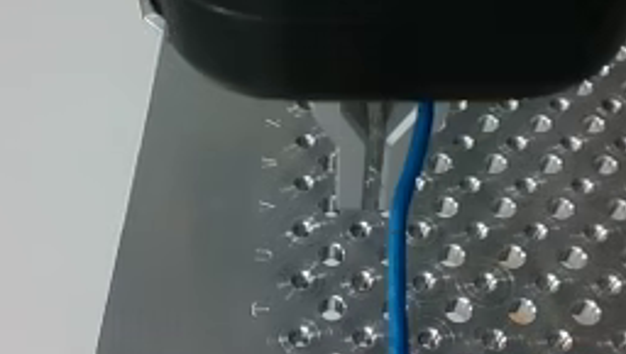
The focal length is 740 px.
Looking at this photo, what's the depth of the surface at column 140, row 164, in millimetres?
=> 274 mm
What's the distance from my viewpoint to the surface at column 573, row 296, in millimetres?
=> 240 mm
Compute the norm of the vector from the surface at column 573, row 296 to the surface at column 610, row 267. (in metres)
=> 0.018 m
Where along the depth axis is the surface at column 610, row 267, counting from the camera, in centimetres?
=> 24.7 cm
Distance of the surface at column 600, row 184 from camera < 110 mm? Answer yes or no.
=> no
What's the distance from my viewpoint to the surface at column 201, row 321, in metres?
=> 0.235 m
